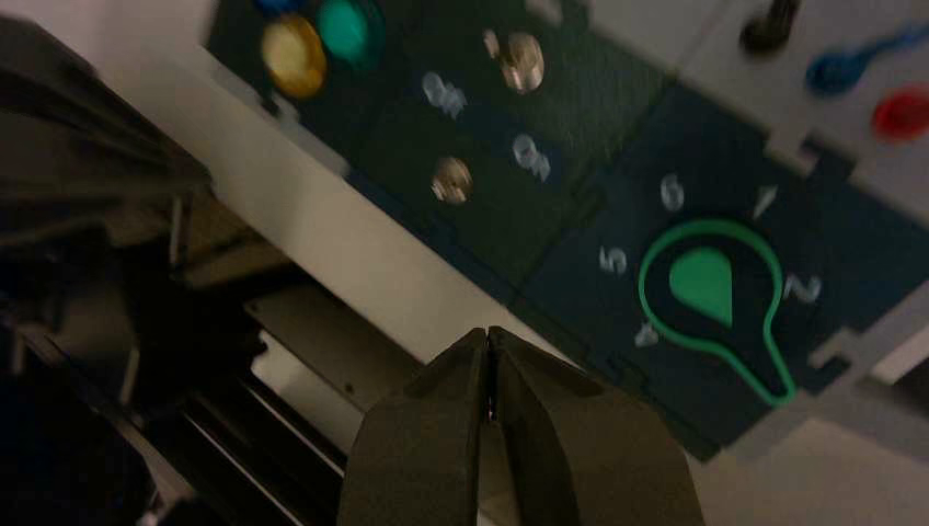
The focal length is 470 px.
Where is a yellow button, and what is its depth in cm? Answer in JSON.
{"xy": [291, 46], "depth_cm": 22.0}
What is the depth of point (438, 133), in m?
0.215
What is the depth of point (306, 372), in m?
0.484
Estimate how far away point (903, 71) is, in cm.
14.9
